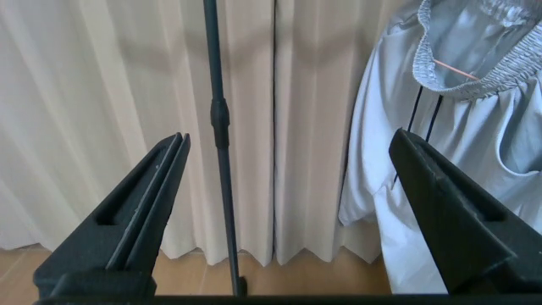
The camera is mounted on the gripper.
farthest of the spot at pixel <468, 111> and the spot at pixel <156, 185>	the spot at pixel <468, 111>
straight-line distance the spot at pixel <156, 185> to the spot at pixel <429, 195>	11 centimetres
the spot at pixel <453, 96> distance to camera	39 centimetres
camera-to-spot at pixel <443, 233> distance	11 centimetres
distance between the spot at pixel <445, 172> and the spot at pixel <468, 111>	36 centimetres
